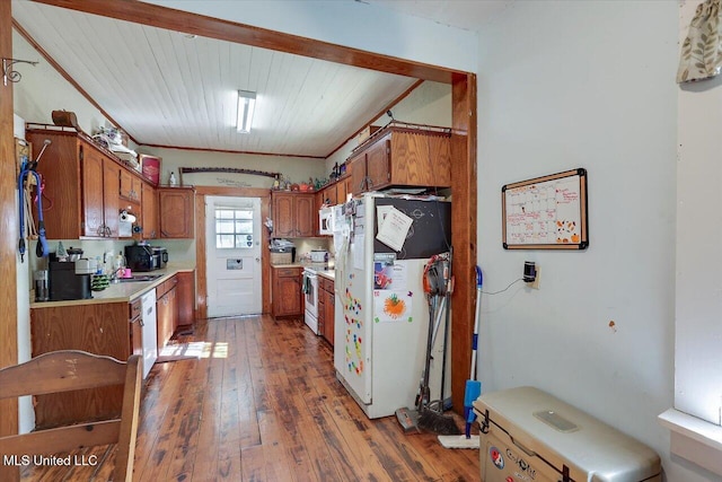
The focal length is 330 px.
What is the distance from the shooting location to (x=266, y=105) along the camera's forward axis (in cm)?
371

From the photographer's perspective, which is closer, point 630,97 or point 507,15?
point 630,97

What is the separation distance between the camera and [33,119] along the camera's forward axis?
2439 mm

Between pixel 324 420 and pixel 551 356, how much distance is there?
160cm

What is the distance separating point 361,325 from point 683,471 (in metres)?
1.78

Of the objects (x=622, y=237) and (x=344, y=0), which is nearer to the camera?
(x=622, y=237)

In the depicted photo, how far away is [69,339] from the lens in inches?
92.4

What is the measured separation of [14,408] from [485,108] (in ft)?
10.3

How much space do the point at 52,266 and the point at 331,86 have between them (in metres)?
2.68

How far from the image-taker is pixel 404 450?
2088 mm

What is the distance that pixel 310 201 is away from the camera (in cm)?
586

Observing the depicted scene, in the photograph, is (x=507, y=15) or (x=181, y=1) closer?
(x=181, y=1)

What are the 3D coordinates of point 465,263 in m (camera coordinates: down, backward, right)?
(0.16, -2.39, 0.75)

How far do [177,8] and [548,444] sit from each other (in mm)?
2665

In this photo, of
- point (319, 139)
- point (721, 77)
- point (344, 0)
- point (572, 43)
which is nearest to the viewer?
point (721, 77)

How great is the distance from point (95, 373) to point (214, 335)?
3.86 meters

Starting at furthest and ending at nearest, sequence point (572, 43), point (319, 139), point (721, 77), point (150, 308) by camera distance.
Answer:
point (319, 139) → point (150, 308) → point (572, 43) → point (721, 77)

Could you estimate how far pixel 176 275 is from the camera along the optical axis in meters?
4.77

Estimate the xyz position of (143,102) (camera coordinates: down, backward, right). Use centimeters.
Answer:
(-149, -357, -233)

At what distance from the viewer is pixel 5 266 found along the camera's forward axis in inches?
61.3

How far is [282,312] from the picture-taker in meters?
5.32

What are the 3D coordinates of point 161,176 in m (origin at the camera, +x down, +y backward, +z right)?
(-1.02, -5.29, -3.16)

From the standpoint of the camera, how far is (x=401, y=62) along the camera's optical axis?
2184 millimetres
